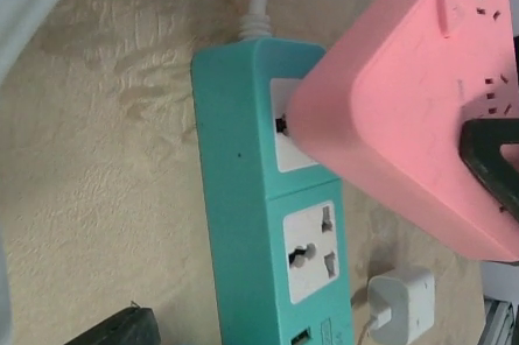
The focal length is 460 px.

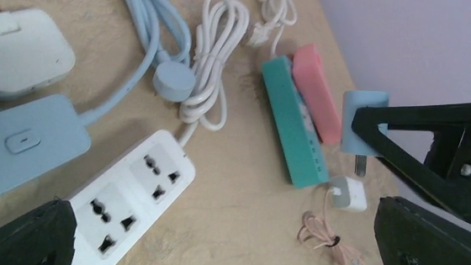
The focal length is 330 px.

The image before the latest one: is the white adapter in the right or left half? right
